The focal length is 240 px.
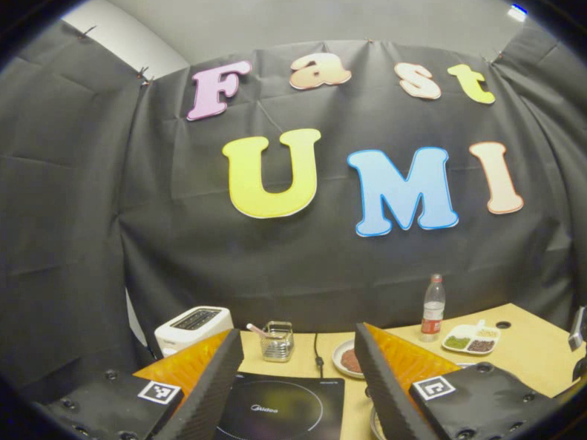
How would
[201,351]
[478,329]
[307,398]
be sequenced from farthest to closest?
[478,329], [307,398], [201,351]

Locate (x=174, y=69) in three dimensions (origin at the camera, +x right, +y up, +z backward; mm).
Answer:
(-1216, 1777, -1734)

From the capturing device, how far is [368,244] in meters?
0.75

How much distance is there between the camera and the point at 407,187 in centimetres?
74.8

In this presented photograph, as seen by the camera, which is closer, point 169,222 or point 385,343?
point 385,343

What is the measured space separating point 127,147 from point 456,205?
146.6 centimetres

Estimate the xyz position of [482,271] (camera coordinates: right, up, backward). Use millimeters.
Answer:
(706, -211, -655)

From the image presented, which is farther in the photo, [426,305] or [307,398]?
[426,305]

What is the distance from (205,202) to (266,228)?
263 mm

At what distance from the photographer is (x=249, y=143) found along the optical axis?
0.83m

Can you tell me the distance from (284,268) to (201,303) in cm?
37.1

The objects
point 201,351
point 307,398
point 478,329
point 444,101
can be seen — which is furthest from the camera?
point 444,101

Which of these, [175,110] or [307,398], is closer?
[307,398]

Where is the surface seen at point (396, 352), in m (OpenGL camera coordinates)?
(0.055, -0.079, -0.098)

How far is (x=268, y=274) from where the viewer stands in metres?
0.79

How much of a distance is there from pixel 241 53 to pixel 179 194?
90.3 centimetres

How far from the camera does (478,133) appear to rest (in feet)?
2.34

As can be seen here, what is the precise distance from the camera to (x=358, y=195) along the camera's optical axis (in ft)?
2.52

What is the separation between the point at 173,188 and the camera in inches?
33.83

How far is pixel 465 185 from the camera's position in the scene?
2.318 feet

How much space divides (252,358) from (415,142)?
1.00 m

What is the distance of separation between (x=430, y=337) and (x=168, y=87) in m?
1.67

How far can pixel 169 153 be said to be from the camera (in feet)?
2.91
